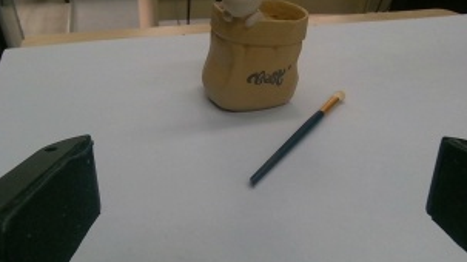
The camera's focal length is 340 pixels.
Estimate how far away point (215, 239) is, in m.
0.18
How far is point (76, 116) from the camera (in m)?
0.27
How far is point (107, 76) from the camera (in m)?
0.33
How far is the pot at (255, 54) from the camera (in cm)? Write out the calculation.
Physical span ≈ 7.0 cm
Edge pixels: (211, 48), (296, 61)
Span in the image = sqrt((296 - 211)^2 + (61 - 48)^2) = 86 px
Distance from the camera = focal length * physical span / span in the image = 340 * 7.0 / 86 = 27.7 cm
